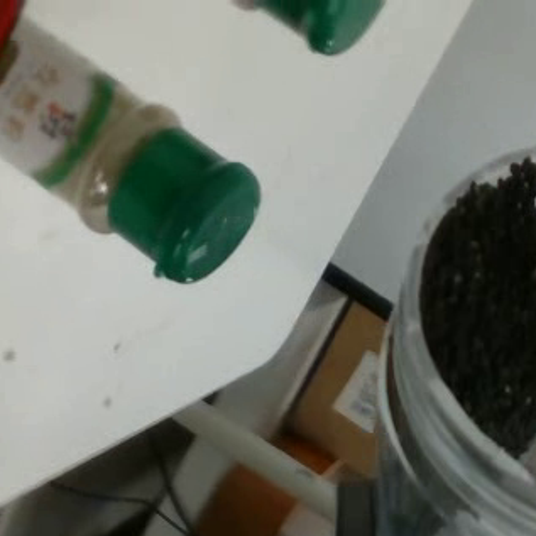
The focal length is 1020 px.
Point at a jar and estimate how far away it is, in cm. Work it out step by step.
Pixel: (112, 153)
Endpoints: (76, 210), (148, 103)
Apparent size = √((148 − 76)² + (210 − 103)²) = 129 px
True size ≈ 3.3 cm
Depth = focal length × true size / apparent size = 1020 × 3.3 / 129 = 26.1 cm
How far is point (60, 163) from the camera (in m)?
0.263
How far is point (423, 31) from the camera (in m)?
0.669
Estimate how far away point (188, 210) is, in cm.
25.5
